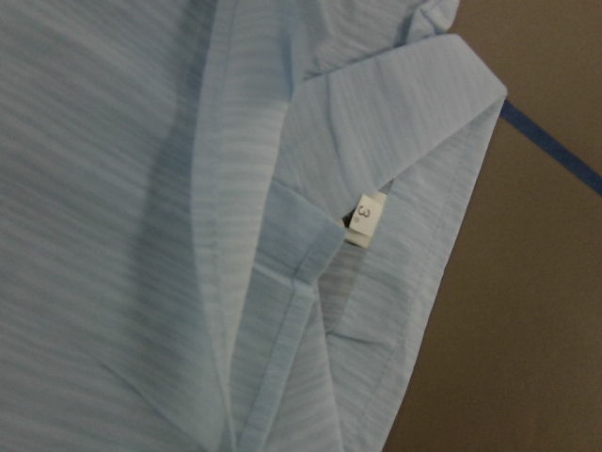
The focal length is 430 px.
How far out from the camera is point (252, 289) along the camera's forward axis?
0.528ft

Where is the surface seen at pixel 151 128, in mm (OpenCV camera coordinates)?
(-53, -34, 154)

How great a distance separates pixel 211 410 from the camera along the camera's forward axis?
0.149m

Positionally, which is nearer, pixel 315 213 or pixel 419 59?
pixel 315 213

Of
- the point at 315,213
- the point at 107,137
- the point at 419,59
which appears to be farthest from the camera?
the point at 419,59

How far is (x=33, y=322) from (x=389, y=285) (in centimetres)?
13.0

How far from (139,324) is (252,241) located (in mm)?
48

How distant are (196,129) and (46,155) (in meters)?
0.049

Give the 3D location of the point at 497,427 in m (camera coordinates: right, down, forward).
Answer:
(0.090, 0.094, 0.201)

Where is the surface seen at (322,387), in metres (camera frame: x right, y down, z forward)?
(0.008, 0.062, 0.166)

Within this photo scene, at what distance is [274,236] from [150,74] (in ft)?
0.240

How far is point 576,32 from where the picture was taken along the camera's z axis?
0.239 m

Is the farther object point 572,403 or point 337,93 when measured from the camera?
point 572,403

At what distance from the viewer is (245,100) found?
0.543 ft

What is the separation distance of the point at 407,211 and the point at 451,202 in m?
0.024

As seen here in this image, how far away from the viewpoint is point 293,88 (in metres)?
0.174

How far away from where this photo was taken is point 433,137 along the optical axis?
193mm

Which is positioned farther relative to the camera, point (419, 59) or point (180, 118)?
point (419, 59)

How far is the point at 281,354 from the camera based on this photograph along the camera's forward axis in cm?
16.1

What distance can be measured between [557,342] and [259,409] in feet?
0.516

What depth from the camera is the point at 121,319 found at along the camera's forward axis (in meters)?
0.146

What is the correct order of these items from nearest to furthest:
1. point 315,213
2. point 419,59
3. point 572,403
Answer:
point 315,213, point 419,59, point 572,403

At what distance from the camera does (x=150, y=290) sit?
14.9 centimetres
